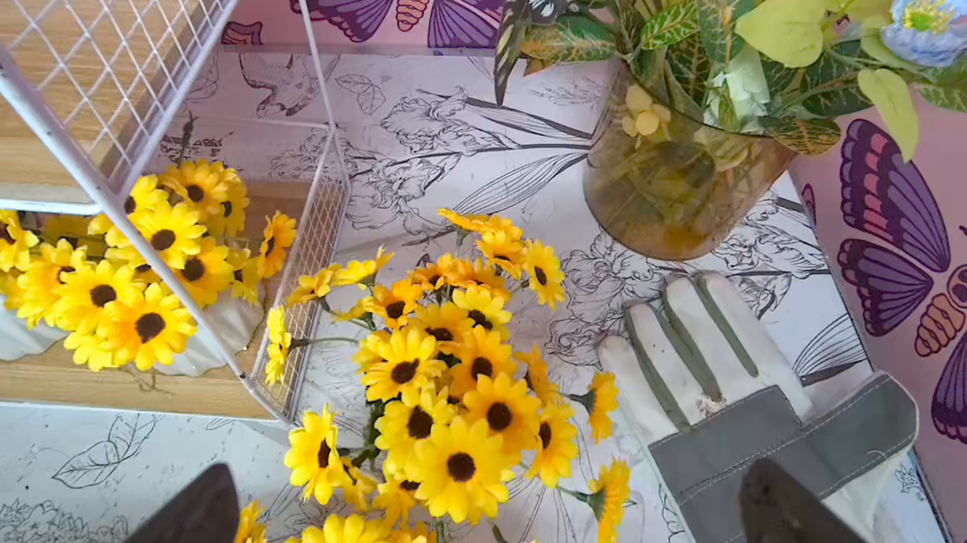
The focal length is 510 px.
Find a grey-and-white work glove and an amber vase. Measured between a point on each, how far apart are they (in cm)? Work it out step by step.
Grey-and-white work glove: pixel (717, 407), depth ≈ 37.9 cm
Amber vase: pixel (671, 185), depth ≈ 38.9 cm
Difference in the image plane ≈ 15.7 cm
Depth difference = 38.9 - 37.9 = 1.0 cm
Distance = √(difference in the image plane² + depth difference²) = √(15.7² + 1.0²) = 15.7 cm
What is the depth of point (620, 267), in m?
0.450
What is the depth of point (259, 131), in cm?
51.9
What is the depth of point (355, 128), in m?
0.527
